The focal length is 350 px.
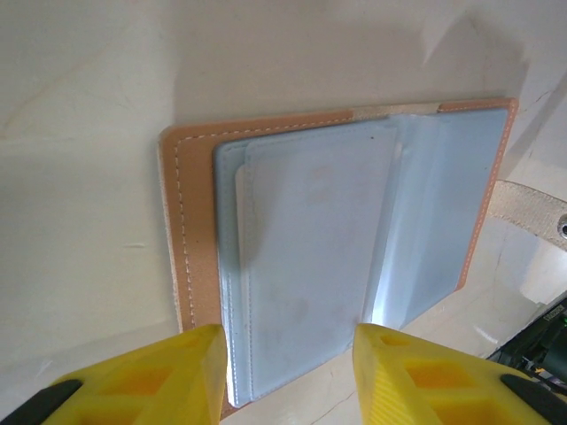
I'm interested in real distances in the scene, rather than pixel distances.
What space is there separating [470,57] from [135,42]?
123 mm

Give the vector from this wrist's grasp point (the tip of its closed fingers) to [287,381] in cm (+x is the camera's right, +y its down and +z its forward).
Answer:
(0.0, 3.2, 4.3)

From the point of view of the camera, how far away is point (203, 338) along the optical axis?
81 mm

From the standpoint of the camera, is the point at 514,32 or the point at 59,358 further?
the point at 514,32

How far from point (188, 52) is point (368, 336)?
3.02 inches

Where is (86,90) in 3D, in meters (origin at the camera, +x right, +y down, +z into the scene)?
(-0.040, -0.024, 0.069)

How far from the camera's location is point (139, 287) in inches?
3.65

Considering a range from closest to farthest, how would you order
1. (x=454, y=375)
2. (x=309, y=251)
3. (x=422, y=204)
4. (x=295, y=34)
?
1. (x=454, y=375)
2. (x=295, y=34)
3. (x=309, y=251)
4. (x=422, y=204)

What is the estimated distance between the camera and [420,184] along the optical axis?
13.5 cm

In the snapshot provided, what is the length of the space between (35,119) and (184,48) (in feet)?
0.11

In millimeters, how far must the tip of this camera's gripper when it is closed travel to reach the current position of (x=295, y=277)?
26

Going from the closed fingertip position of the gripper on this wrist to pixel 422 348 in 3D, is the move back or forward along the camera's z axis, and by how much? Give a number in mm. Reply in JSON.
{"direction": "back", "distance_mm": 19}

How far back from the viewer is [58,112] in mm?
68

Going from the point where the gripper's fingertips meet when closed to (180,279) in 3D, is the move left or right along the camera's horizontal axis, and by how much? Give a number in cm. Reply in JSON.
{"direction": "left", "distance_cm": 3.0}

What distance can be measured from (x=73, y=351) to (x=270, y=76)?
88 mm

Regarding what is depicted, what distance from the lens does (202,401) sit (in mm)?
72

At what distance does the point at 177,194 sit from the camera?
0.284 feet

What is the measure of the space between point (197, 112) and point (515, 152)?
6.99 inches

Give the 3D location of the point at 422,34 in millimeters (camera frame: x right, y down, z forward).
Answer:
(46, -59, 114)

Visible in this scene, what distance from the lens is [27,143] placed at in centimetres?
6.7

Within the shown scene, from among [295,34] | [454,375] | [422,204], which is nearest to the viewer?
[454,375]

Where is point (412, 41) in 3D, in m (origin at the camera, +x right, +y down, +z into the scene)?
(0.042, -0.056, 0.113)

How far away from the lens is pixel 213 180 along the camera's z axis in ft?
0.29

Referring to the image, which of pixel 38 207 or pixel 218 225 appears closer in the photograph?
pixel 38 207

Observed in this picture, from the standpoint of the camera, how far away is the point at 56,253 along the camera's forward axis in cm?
7.8

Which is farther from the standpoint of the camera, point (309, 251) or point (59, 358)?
point (309, 251)
